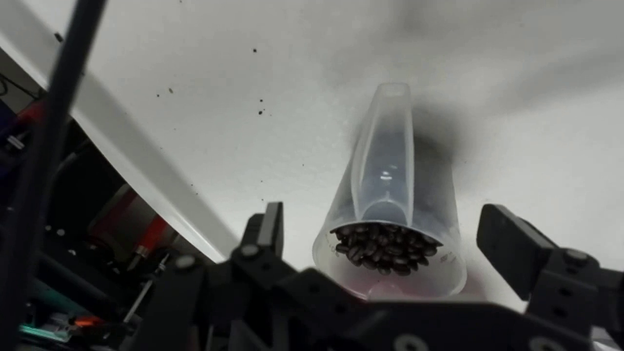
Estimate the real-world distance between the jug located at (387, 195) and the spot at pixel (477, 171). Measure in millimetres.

108 mm

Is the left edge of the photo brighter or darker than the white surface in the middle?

The left edge is much darker than the white surface.

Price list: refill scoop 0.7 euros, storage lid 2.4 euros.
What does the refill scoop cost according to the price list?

0.7 euros

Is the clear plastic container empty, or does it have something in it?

It has some dark, bean-like pieces in it.

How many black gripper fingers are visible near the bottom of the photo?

Two fingers

